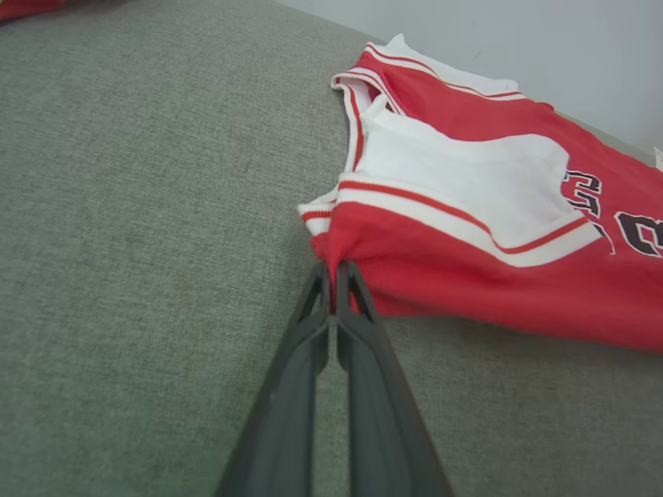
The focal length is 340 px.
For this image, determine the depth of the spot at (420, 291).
roughly 11 cm

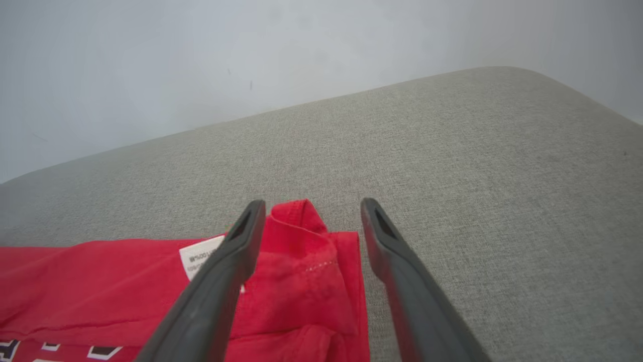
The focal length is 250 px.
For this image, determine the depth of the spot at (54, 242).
roughly 23 cm

